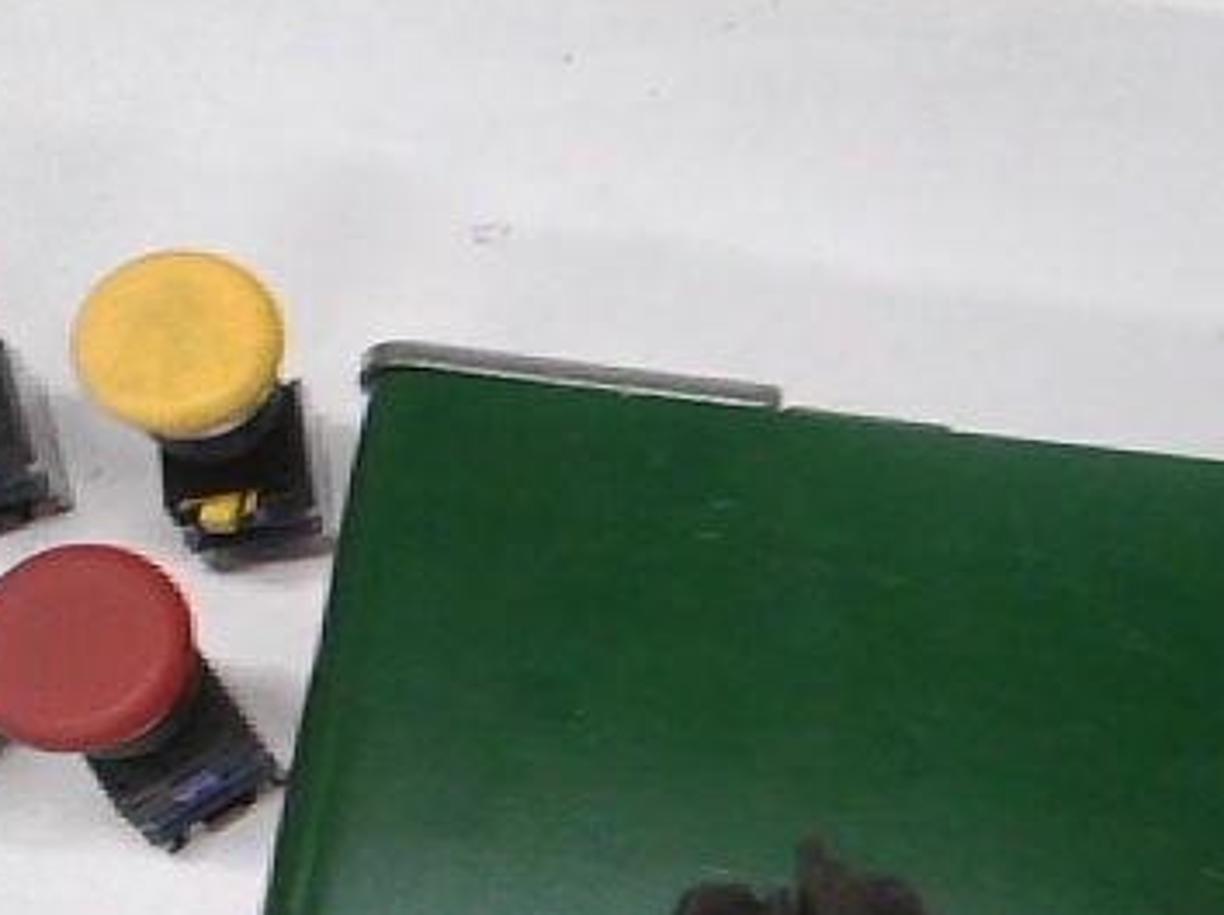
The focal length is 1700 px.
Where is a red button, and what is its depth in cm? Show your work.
Pixel: (78, 639)
Edges: (81, 545), (81, 750)
Size in the image = 750 − 545 = 205 px
Physical size ≈ 3.6 cm
Distance from the camera = focal length × physical size ÷ size in the image = 1700 × 3.6 ÷ 205 = 29.9 cm
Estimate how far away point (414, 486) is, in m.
0.31
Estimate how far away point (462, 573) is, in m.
0.31
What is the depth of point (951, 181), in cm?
42.4
